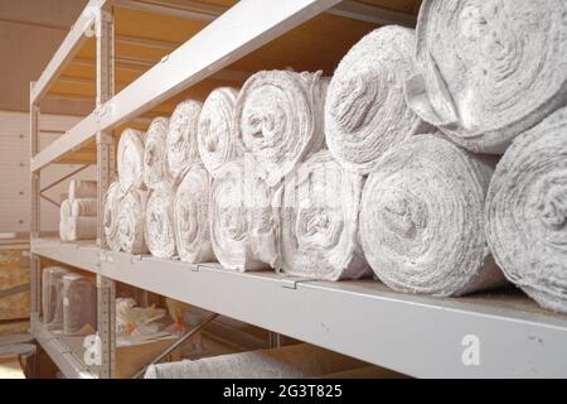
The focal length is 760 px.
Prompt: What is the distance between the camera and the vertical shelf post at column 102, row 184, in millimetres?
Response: 3796 millimetres

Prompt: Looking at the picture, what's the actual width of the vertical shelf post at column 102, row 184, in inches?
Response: 2.6 inches

